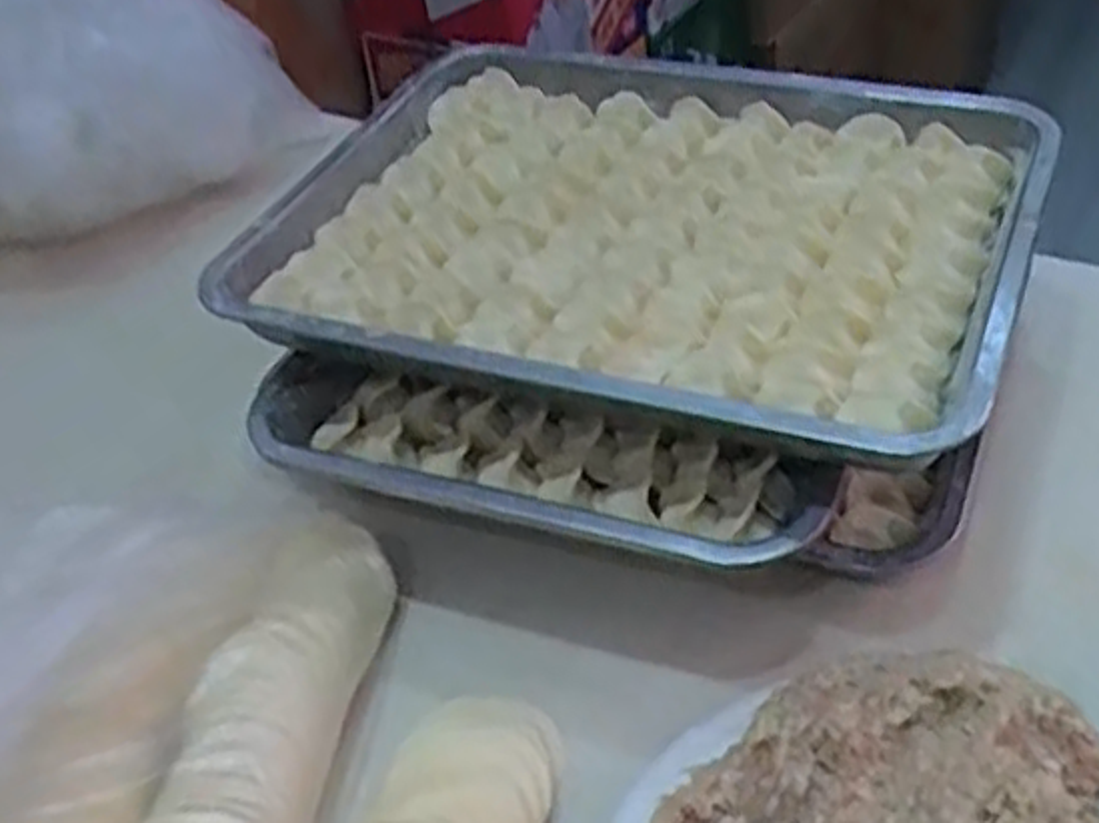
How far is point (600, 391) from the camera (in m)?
0.625
